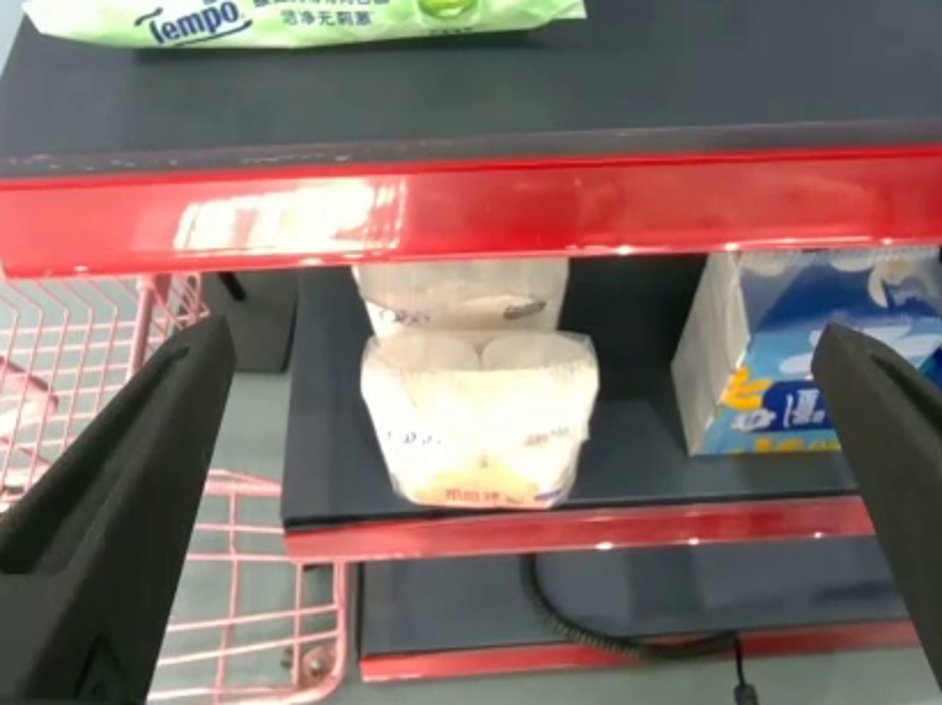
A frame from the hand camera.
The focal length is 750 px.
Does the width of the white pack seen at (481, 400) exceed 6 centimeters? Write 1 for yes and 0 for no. 1
